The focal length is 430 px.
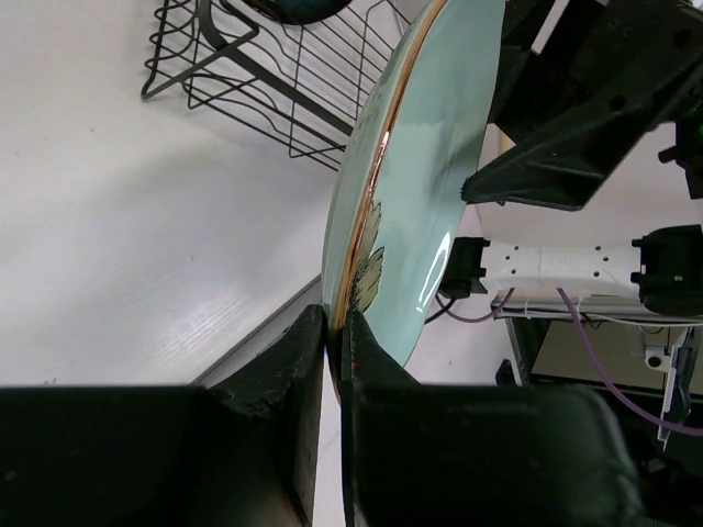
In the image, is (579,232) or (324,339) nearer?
(324,339)

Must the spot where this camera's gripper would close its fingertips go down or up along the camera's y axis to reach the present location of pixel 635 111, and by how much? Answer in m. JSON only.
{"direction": "up", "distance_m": 0.092}

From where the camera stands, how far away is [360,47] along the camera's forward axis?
2.148ft

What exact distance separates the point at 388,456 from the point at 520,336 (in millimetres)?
1171

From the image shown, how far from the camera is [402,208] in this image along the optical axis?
195mm

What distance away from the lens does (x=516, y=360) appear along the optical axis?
1.09 metres

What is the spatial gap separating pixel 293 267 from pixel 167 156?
19.9 cm

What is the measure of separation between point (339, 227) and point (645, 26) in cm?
19.2

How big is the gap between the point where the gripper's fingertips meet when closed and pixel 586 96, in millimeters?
196

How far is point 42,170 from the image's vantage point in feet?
1.15

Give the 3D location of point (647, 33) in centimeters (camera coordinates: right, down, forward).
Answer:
(14.2, -11.2, 20.4)

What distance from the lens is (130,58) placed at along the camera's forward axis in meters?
0.41

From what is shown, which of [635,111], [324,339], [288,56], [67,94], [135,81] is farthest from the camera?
[288,56]

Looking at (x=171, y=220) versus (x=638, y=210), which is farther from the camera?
(x=638, y=210)

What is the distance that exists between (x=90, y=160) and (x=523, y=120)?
1.168 ft

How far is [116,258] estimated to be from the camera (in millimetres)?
391

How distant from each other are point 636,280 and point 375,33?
517 mm

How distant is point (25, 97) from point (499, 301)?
0.91m

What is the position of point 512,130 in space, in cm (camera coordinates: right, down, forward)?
(10.5, -8.9, 28.0)

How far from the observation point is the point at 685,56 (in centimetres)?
18.2

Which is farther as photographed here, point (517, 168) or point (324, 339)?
point (517, 168)

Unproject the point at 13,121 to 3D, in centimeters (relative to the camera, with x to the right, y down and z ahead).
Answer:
(-26.7, -11.6, 33.8)

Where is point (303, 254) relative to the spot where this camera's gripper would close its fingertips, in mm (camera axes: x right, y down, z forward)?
(-57, -34, 417)

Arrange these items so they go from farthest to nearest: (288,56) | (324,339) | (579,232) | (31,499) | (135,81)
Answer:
(579,232), (288,56), (135,81), (324,339), (31,499)

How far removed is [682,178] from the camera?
0.69 metres

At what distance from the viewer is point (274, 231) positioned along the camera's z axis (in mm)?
530

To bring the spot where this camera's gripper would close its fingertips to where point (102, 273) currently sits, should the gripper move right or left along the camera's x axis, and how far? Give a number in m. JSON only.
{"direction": "left", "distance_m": 0.216}
